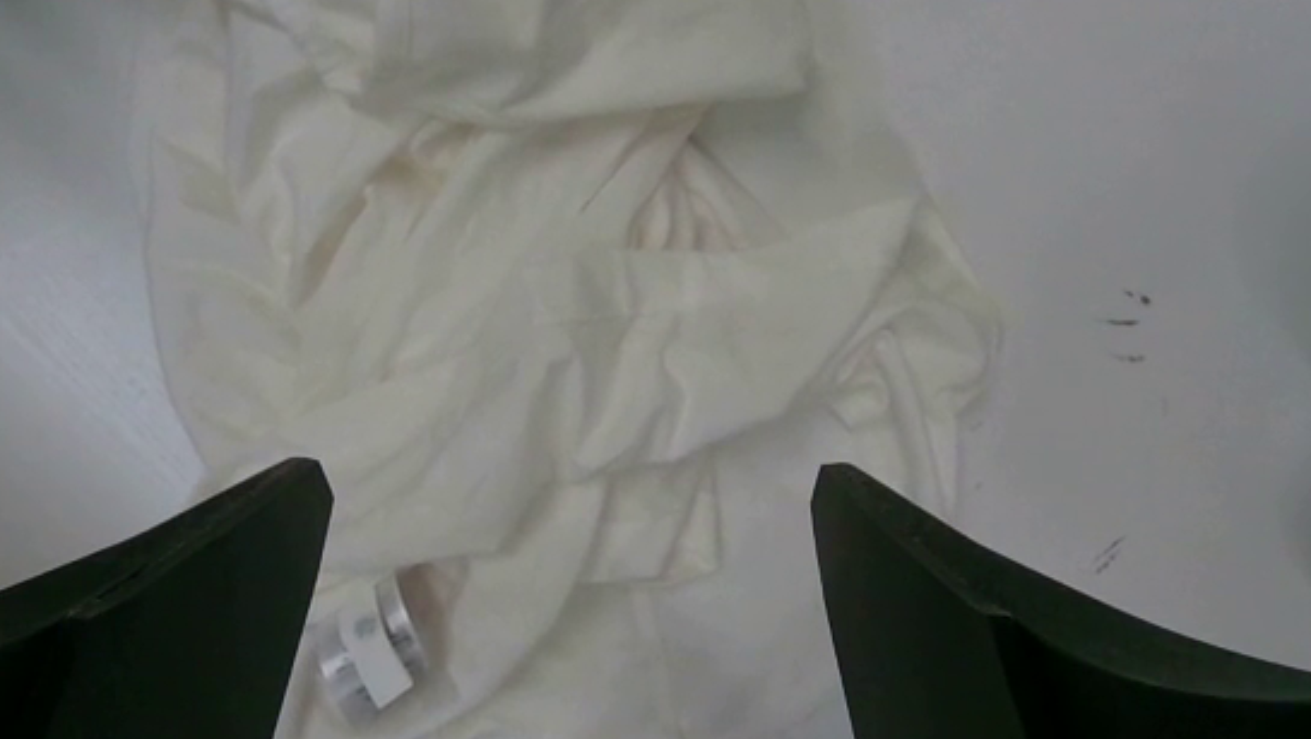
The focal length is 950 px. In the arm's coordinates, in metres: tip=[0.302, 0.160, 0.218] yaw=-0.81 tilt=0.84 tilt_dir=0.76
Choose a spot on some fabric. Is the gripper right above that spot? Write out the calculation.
Fabric: at (547, 234)
Spot straight below the gripper: (588, 408)
Error right in the picture ≈ -0.016 m
Error up in the picture ≈ 0.056 m
Picture right, in the arm's axes = (cos(yaw), sin(yaw)) = (cos(-0.81), sin(-0.81)) = (0.689, -0.724)
Picture up, in the arm's axes = (-sin(yaw), cos(yaw)) = (0.724, 0.689)
Move = error right * picture right + error up * picture up = -0.016 * (0.689, -0.724) + 0.056 * (0.724, 0.689) = (0.030, 0.050) m
Target = tip + move = (0.302, 0.160) + (0.030, 0.050) = (0.332, 0.210) m
Distance to move = sqrt(0.030^2 + 0.050^2) = 0.058 m
Lined up (within 0.02 m)? 0.058 >= 0.02, so no
